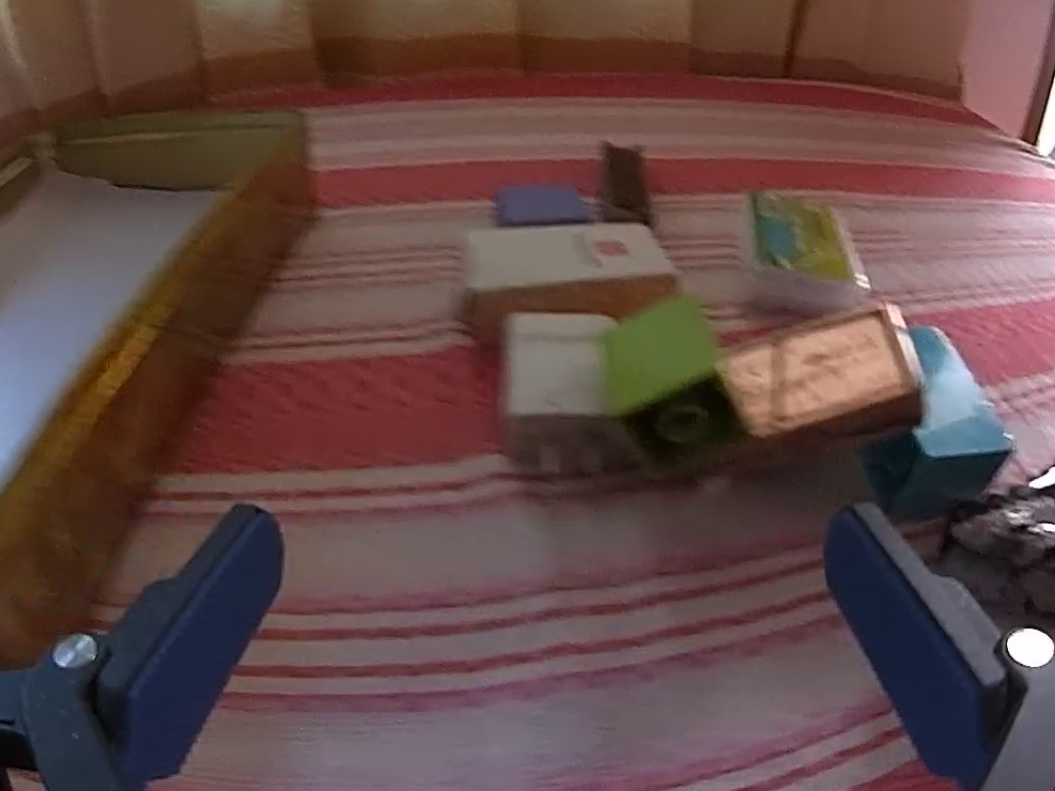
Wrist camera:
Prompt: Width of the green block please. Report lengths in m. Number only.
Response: 0.03

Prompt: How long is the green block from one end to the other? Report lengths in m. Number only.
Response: 0.05

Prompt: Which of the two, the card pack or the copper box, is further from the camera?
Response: card pack

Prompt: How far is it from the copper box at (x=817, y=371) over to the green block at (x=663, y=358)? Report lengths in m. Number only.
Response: 0.05

